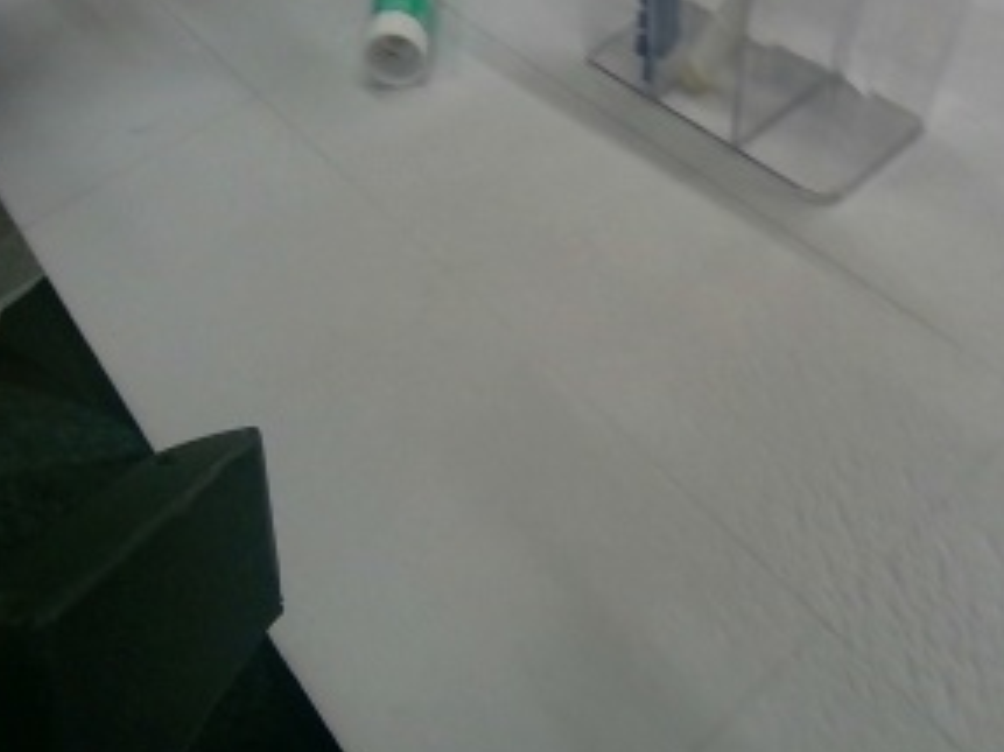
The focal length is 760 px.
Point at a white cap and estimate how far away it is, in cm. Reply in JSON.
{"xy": [397, 43], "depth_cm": 30.4}
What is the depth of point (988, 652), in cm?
18.2
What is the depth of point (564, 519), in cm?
21.0
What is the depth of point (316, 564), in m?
0.210
